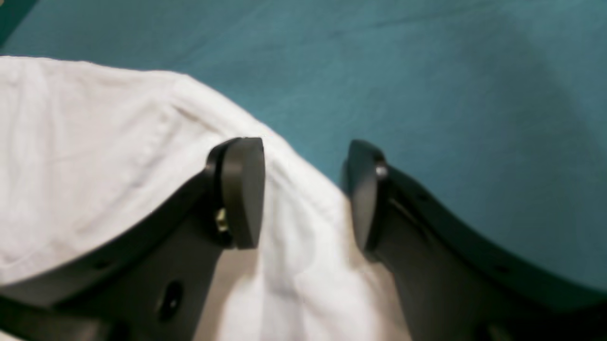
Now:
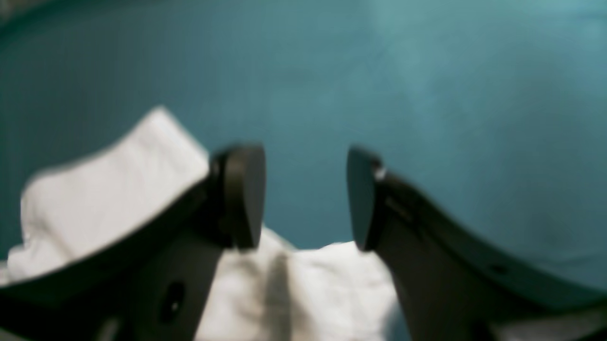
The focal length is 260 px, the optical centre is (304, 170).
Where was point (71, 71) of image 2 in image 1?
out of view
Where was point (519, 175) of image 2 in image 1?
out of view
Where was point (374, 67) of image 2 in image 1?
[371, 32]
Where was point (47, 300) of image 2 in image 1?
on the gripper
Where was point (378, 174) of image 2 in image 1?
on the gripper
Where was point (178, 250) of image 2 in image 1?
on the gripper
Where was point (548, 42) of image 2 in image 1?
out of view
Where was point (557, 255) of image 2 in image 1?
out of view
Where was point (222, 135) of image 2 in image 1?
hidden
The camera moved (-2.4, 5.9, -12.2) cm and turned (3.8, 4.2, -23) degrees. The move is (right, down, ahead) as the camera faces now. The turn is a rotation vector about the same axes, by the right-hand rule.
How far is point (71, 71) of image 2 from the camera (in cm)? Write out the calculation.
Same point in image 1: out of view, so can't triangulate
Depth by eye ≈ 29.0 cm
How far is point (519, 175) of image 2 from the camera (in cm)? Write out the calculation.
Same point in image 1: out of view, so can't triangulate
Depth by eye ≈ 21.5 cm
